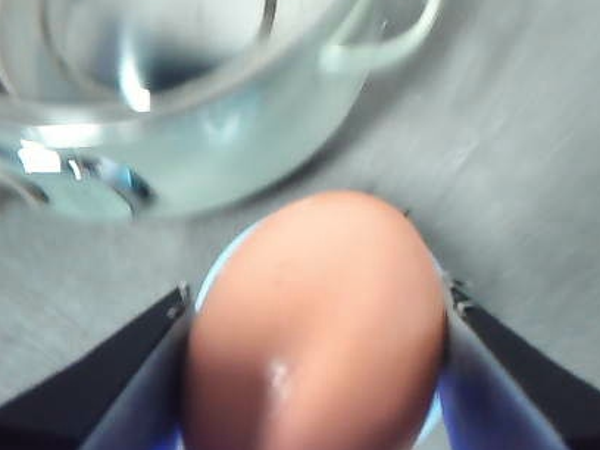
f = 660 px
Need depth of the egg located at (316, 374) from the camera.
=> approximately 0.101 m
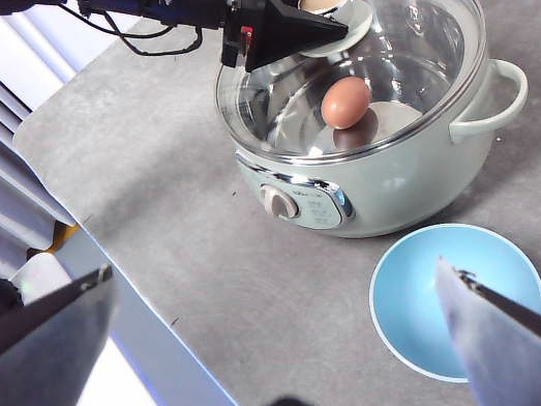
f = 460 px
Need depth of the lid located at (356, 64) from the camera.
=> approximately 0.488 m
